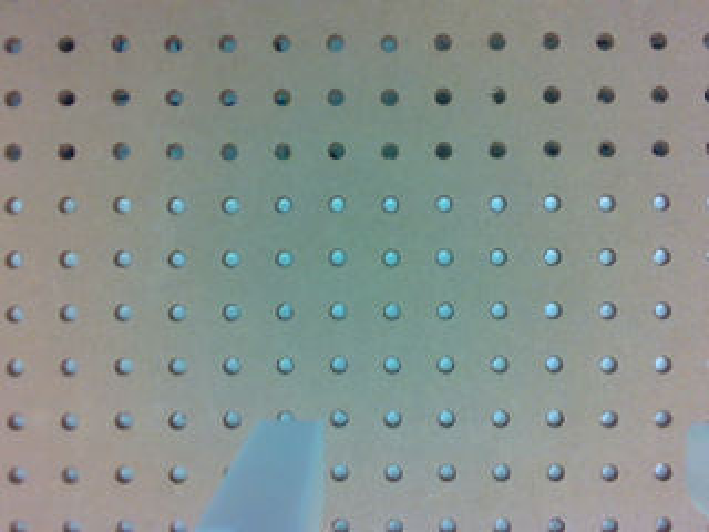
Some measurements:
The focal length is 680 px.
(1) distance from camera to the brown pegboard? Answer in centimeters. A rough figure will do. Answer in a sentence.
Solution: The distance from the camera to the brown pegboard comes out to 32 cm.
